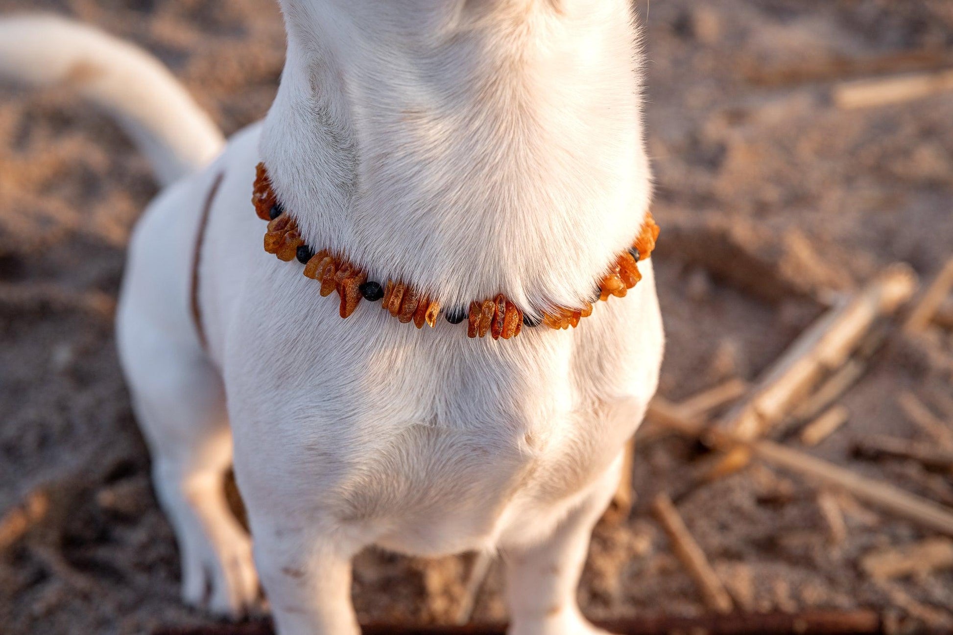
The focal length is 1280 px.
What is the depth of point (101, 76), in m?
0.515
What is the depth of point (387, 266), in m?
0.346
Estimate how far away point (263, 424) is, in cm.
37.0
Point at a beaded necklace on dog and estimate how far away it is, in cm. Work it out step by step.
Location: (412, 297)
Opposite edges: (266, 249), (623, 294)
Size in the image = √((623 − 266)² + (294 − 249)²) = 360 px
Actual size ≈ 9.8 cm
Depth = focal length × actual size ÷ size in the image = 1280 × 9.8 ÷ 360 = 34.8 cm
